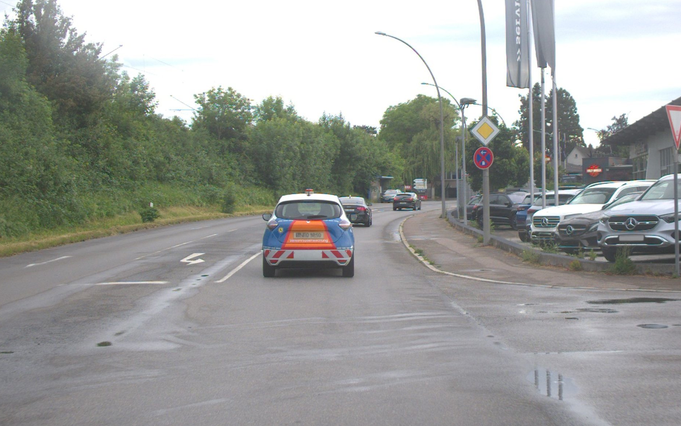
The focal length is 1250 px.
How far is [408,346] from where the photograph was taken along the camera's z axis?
43.2 ft

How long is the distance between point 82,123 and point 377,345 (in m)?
44.5

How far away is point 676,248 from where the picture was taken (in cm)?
2155

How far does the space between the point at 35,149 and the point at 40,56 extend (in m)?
9.86

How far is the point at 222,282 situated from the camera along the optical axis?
2238cm

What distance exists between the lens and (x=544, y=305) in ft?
59.1

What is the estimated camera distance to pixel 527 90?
3756 cm

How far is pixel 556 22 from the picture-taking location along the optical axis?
32177mm

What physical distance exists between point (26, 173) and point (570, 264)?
79.8 feet

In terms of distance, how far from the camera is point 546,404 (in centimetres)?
954

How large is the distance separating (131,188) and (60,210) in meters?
16.1

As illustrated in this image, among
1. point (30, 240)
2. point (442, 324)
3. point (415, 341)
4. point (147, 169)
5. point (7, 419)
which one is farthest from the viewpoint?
point (147, 169)

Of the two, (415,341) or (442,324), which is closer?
(415,341)

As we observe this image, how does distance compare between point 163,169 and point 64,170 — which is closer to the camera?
point 64,170

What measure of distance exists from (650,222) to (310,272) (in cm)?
605

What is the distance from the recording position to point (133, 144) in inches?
2516

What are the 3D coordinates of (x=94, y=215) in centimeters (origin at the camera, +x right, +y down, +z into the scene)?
(-964, 9, 4898)

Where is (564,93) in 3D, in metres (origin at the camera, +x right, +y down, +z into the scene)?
(5.86, -3.12, 32.80)

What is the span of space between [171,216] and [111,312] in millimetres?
39614

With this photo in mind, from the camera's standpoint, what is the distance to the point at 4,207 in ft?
131

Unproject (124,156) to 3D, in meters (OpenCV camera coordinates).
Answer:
(-10.41, -2.70, 60.18)

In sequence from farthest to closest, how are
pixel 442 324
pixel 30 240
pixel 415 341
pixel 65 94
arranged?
pixel 65 94 > pixel 30 240 > pixel 442 324 > pixel 415 341

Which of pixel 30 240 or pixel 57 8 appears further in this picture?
pixel 57 8
